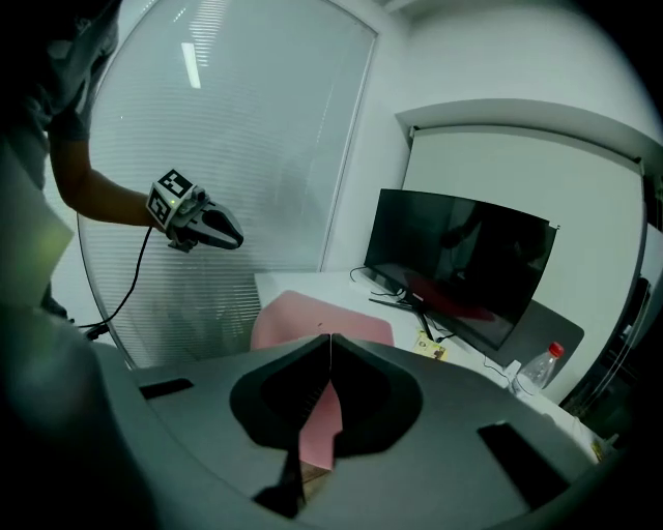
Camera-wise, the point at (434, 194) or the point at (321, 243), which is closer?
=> the point at (434, 194)
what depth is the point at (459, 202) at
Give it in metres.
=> about 0.377 m
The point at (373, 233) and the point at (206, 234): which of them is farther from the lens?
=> the point at (373, 233)
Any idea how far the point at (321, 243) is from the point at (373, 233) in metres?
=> about 0.269 m
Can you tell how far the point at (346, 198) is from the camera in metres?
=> about 0.766 m
